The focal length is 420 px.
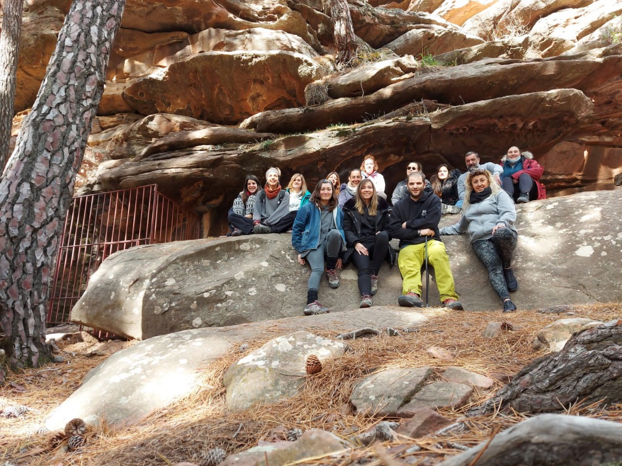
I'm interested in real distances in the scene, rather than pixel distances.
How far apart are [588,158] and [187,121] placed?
9.78 m

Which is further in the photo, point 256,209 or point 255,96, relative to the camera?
point 255,96

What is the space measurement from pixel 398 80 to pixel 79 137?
6.61 metres

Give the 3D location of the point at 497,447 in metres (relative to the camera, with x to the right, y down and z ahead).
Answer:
(0.44, 0.51, 1.00)

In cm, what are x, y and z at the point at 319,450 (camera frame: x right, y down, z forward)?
(3, 74, 144)

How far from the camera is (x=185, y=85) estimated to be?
10.9 meters

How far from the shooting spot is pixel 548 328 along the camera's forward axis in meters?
2.69

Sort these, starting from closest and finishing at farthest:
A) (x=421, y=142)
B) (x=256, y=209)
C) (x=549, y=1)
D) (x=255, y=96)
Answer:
(x=256, y=209), (x=421, y=142), (x=255, y=96), (x=549, y=1)

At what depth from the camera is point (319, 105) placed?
9.23 metres

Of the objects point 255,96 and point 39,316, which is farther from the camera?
point 255,96

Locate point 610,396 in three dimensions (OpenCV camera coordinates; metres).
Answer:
(1.06, 0.58, 1.49)

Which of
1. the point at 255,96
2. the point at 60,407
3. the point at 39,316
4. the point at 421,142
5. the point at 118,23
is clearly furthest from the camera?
the point at 255,96

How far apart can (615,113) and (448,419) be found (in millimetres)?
10533

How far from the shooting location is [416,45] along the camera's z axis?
12.9 metres

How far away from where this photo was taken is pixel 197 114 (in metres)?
11.3

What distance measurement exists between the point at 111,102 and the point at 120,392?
35.6 ft

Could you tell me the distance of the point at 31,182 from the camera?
423 cm

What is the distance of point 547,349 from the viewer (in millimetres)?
2578

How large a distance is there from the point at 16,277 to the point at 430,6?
16.4 m

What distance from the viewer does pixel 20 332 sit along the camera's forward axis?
13.3 ft

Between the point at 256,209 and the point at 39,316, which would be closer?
the point at 39,316

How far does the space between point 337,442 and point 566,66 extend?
31.4 feet

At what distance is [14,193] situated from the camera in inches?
163
